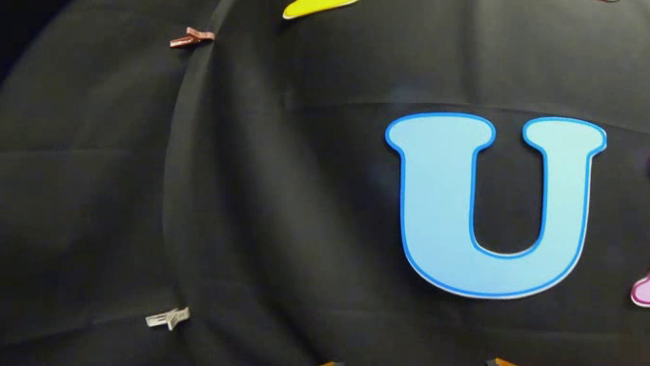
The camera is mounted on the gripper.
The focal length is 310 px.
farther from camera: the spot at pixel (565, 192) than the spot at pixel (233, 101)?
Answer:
No.
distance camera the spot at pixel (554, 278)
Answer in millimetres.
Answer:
319 mm.
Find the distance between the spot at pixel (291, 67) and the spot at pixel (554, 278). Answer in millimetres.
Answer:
613 mm.
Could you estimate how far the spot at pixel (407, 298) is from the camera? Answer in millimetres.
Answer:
428 mm.
